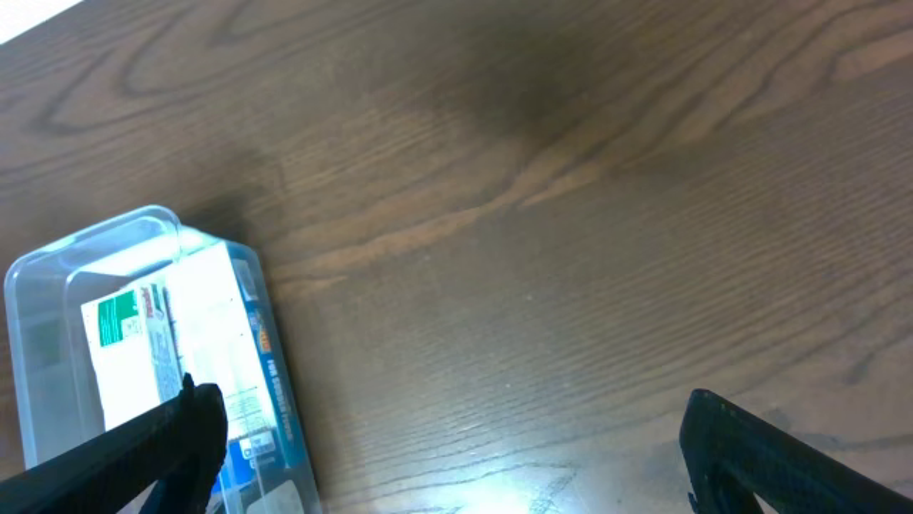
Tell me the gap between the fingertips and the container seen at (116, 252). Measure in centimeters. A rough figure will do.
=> 32 centimeters
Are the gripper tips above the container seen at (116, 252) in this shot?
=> no
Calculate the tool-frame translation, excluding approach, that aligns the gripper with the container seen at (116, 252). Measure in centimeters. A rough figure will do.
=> 23 centimeters left; 6 centimeters down
